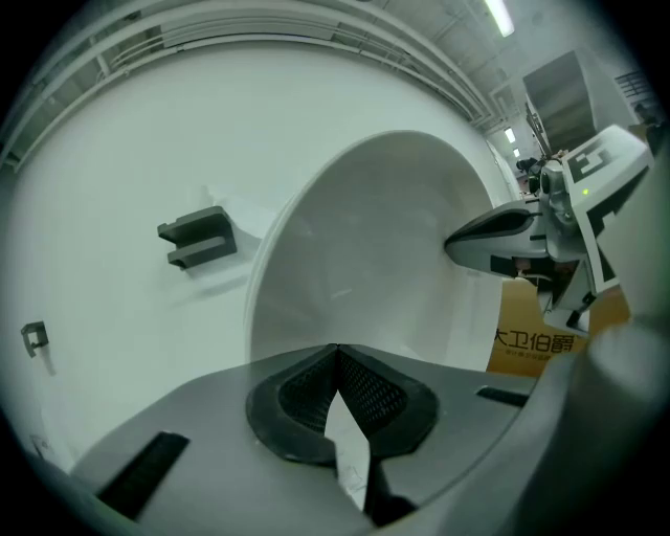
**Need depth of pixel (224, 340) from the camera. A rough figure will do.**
14 in

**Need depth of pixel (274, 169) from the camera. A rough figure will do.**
17 in

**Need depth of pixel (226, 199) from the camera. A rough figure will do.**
15 in

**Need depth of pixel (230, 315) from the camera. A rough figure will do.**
14 in

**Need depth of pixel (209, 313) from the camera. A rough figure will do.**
13 in

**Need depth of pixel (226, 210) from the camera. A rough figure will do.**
14 in

